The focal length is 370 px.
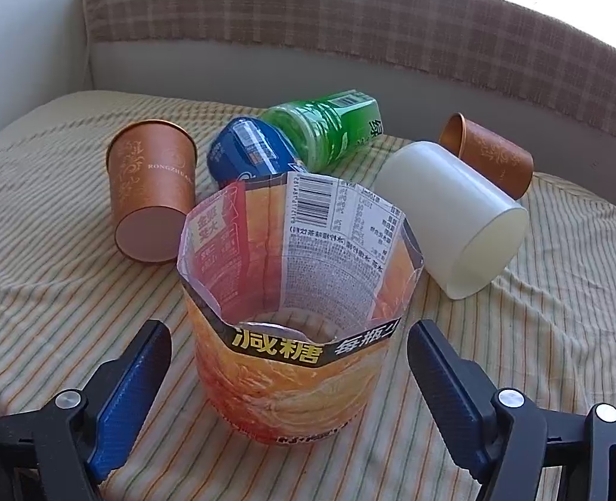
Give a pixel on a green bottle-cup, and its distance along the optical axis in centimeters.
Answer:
(332, 122), 28.6 centimeters

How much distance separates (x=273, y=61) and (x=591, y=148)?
0.49 metres

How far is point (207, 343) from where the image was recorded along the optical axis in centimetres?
10.8

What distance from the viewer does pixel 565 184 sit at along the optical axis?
0.35 m

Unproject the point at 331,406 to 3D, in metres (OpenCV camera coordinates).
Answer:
(0.009, 0.055, 0.121)

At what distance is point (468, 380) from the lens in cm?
8.1

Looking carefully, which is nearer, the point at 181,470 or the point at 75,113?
the point at 181,470

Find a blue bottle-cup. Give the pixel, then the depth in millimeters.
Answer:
(249, 145), 228 millimeters

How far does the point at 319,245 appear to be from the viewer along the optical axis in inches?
6.14

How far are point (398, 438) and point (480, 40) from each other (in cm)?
45.4

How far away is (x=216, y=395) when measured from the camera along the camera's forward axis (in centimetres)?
13.0

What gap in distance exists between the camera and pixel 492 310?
22.1 centimetres

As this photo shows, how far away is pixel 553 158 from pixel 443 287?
0.39 meters

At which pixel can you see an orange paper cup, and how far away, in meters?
(151, 193), 0.195 meters

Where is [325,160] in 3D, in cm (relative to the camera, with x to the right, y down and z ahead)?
(1.5, -7.2, 29.1)

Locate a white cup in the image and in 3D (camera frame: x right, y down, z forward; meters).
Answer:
(458, 218), at (0.084, -0.017, 0.194)

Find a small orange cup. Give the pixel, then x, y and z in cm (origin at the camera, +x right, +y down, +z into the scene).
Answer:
[487, 151], at (15.4, -8.1, 28.0)

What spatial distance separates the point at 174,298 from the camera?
0.21 m

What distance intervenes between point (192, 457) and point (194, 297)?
3.73 inches

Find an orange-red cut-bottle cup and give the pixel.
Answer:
[296,325]

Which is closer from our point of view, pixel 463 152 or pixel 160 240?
pixel 160 240

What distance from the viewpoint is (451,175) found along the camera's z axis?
0.21 meters

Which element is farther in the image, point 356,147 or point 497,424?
point 356,147
